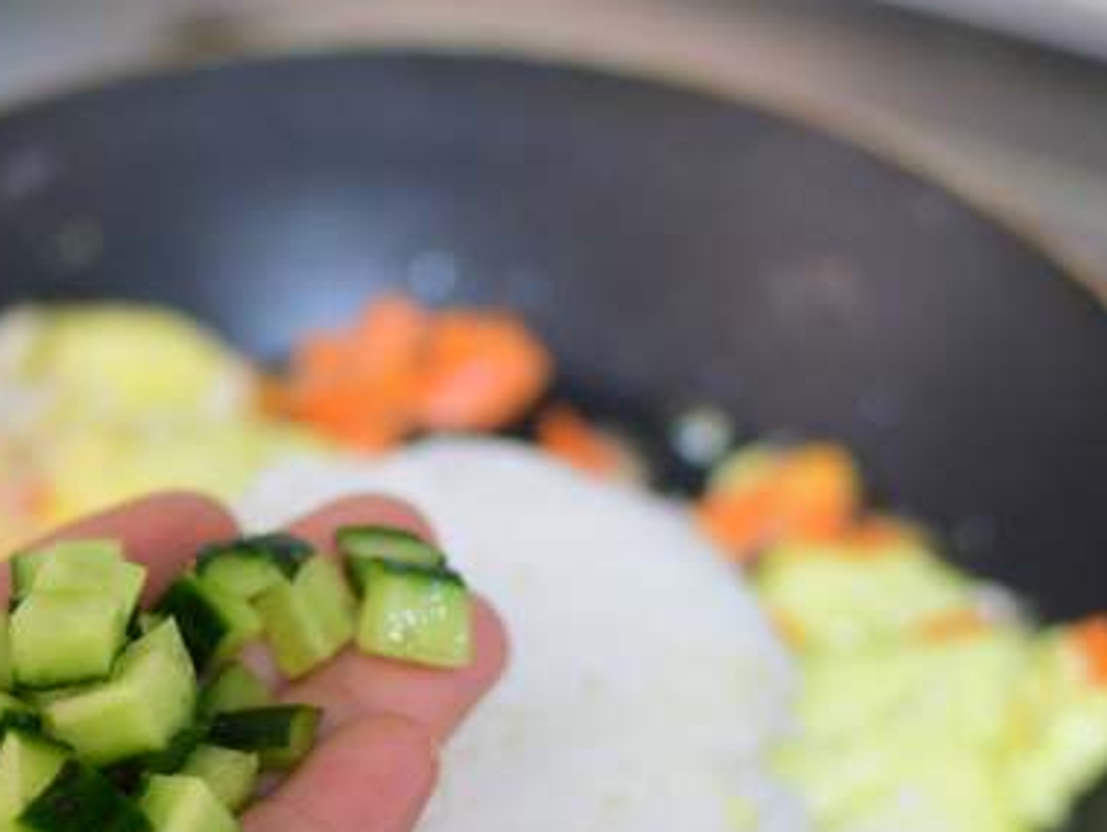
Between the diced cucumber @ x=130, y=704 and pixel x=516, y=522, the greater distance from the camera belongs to pixel x=516, y=522.
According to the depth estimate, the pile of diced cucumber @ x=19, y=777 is 15.2 inches from the camera.
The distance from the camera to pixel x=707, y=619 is 20.5 inches.
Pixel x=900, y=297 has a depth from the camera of 21.8 inches.
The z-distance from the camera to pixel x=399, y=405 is 23.1 inches.
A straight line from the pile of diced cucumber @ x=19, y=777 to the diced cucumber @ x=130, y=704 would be 0.7 inches long.
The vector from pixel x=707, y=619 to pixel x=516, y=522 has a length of 1.4 inches.
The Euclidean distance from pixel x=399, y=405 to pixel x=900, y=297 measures 3.6 inches.
